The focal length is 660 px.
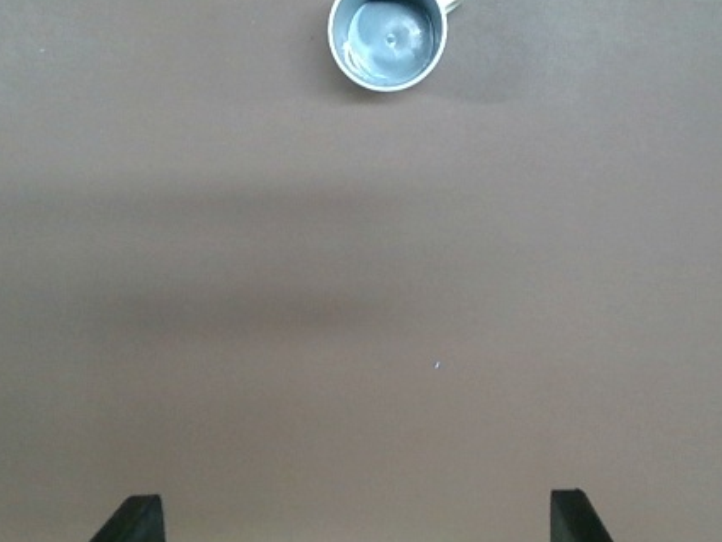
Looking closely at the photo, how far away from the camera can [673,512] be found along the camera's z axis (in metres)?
0.647

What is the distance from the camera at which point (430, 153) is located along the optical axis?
22.58 inches

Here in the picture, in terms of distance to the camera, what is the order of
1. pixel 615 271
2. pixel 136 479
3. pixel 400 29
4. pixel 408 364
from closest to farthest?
pixel 400 29 → pixel 615 271 → pixel 408 364 → pixel 136 479

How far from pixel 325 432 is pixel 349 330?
11.0cm

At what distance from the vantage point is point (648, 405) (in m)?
0.618

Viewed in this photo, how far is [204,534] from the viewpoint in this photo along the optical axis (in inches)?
27.42

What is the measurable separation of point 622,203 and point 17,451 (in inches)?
25.19

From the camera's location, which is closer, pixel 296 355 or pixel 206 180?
pixel 206 180

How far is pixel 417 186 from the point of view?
22.92 inches

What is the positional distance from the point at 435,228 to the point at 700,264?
0.244 meters

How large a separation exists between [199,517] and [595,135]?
0.541 m

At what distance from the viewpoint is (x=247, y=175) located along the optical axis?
59.3 cm

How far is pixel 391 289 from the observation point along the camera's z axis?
0.609m

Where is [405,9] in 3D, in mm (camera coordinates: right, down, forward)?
(37, -217, 540)

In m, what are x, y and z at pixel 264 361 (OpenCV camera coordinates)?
(-0.092, 0.086, 0.639)

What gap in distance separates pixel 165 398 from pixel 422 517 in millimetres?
284

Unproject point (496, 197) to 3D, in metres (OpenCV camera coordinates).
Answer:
(0.121, -0.065, 0.579)

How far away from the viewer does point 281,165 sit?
0.587 metres

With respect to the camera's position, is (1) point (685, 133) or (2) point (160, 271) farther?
(2) point (160, 271)

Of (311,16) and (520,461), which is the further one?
(520,461)

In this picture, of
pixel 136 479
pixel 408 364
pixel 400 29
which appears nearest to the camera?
pixel 400 29

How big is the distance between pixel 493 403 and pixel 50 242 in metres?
0.443

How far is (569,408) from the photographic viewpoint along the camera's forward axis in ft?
2.055
